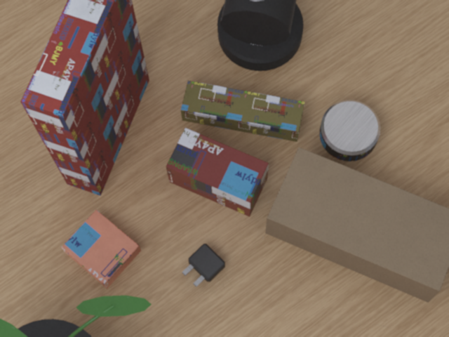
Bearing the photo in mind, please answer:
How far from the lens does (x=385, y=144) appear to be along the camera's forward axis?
135.4cm

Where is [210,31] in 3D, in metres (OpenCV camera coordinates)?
(-0.022, -0.208, 1.418)

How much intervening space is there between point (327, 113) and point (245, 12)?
7.69 inches

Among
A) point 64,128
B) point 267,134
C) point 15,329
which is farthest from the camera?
point 267,134

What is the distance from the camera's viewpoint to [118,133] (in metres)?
1.315

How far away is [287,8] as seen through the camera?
1.269 metres

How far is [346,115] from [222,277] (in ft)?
0.955

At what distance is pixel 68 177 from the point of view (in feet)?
4.278

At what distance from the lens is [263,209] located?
1325 mm

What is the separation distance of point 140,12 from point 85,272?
0.410 metres

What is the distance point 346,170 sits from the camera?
4.129 feet

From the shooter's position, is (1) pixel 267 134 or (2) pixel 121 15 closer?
(2) pixel 121 15

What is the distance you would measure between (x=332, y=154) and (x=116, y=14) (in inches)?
15.55

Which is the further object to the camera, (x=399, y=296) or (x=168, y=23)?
(x=168, y=23)

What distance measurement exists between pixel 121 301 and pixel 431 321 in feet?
1.566

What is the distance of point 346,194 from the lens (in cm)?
124.8

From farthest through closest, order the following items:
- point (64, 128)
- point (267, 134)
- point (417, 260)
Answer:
point (267, 134) > point (417, 260) > point (64, 128)

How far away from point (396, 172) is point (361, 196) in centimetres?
11.8

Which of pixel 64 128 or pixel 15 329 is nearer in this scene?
pixel 15 329

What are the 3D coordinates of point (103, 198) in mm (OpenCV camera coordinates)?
(-173, 43, 1334)

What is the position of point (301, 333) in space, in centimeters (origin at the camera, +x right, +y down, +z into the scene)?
(10.5, 22.4, 126.7)

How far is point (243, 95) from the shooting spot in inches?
52.71

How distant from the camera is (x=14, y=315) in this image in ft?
4.203
